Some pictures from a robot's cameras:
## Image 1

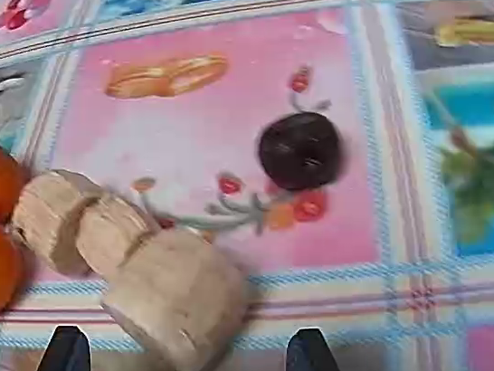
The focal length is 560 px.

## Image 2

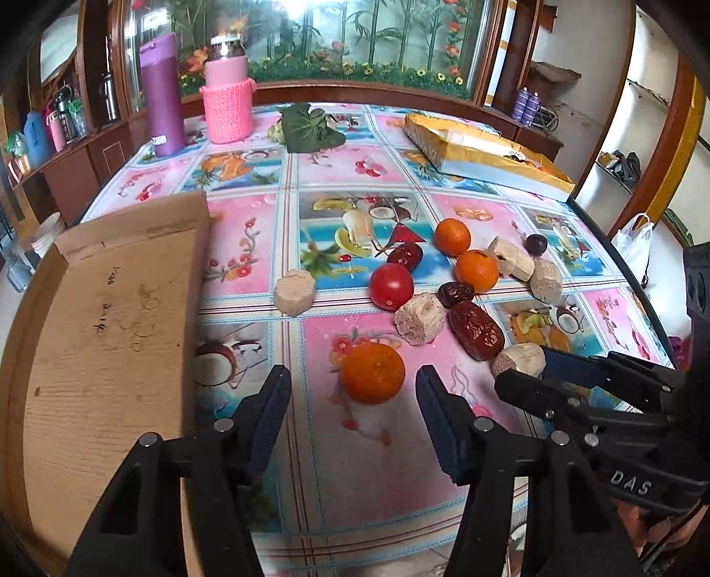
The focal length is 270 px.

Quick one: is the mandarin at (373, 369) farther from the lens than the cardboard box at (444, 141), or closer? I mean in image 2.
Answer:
closer
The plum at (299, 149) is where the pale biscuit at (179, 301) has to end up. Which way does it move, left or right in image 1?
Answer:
right
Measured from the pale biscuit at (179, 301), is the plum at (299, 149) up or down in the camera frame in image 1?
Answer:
up
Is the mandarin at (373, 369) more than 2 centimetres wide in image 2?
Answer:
Yes
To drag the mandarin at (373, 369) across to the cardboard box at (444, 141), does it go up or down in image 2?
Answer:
up
